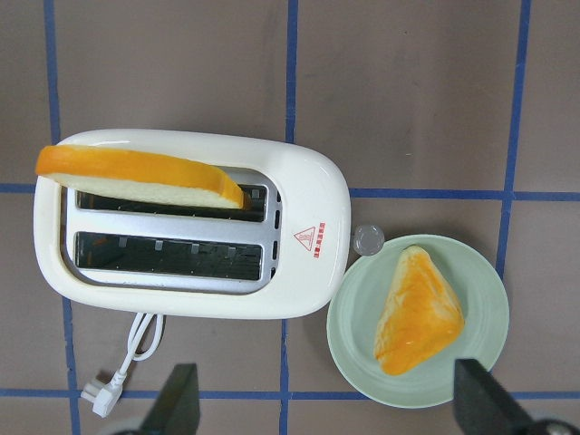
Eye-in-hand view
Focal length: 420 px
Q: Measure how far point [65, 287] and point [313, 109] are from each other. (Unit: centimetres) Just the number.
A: 28.4
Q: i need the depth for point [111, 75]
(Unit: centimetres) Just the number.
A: 43.2
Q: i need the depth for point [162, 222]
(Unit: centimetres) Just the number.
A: 29.6
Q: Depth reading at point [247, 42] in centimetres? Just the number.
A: 42.9
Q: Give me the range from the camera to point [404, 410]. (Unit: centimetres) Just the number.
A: 50.3
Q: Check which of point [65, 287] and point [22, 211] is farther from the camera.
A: point [22, 211]
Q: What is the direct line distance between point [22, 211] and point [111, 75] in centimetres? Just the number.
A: 17.6
